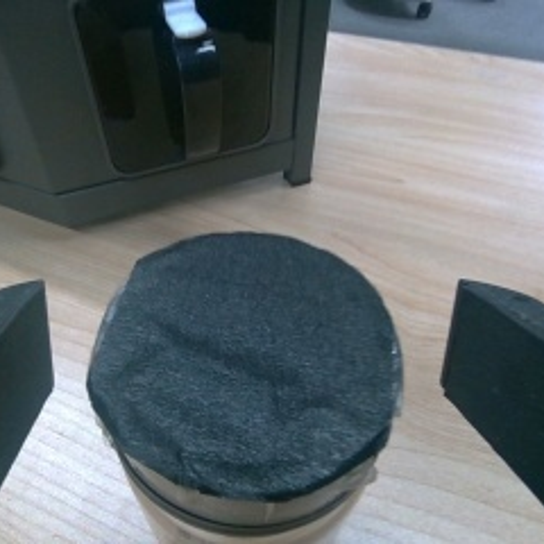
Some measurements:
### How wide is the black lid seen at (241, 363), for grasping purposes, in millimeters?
69 mm

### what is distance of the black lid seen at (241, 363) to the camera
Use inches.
4.3 in

